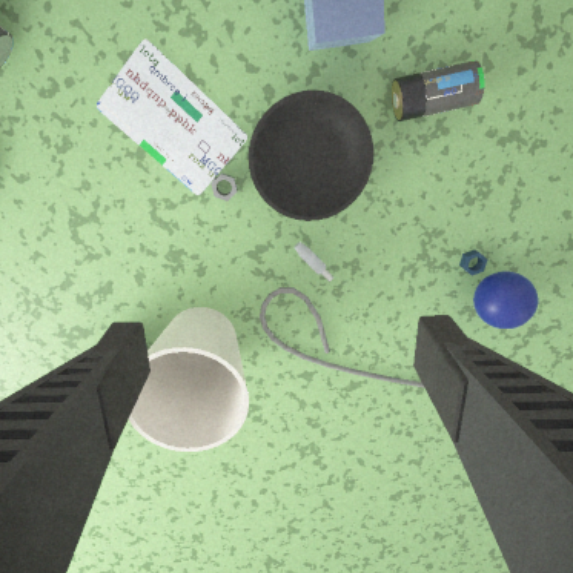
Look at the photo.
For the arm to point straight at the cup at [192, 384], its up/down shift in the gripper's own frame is 15 cm down.
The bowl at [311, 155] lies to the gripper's right.
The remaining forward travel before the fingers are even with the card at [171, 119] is 23 cm.
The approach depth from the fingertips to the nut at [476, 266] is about 23 cm.
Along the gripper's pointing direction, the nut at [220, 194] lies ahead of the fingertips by 22 cm.
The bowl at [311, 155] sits 31 cm from the camera.
